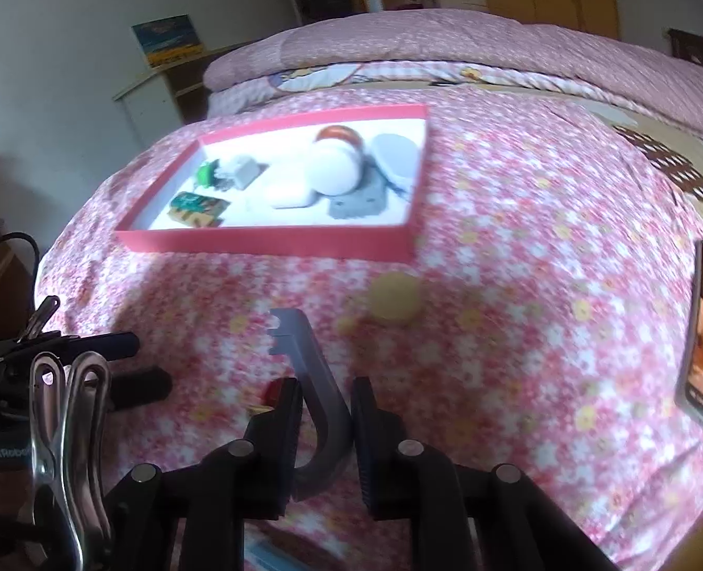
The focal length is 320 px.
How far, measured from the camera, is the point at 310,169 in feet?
0.713

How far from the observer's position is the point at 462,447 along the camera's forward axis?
0.126 metres

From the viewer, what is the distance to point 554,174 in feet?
0.716

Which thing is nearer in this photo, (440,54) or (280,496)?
(280,496)

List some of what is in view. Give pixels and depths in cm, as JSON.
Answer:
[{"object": "pink tray", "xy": [275, 244], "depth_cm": 20.9}]

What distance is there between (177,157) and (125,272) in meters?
0.152

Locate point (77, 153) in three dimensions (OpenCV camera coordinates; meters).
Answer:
(-1.248, -0.647, 0.990)

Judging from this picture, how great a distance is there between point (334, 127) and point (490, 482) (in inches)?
9.22

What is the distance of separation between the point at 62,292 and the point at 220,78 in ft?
2.681

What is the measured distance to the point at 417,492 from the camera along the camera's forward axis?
2.45 inches

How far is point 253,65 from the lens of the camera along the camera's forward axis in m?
0.718

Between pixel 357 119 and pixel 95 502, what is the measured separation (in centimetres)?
33.5

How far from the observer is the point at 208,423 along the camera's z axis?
153mm

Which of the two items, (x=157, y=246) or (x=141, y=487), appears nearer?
(x=141, y=487)

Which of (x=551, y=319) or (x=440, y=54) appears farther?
(x=440, y=54)

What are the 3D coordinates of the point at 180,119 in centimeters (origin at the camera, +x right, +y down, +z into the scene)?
(-77.3, -78.6, 119.5)

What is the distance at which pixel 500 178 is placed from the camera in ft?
0.744

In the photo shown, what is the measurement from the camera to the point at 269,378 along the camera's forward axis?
165mm
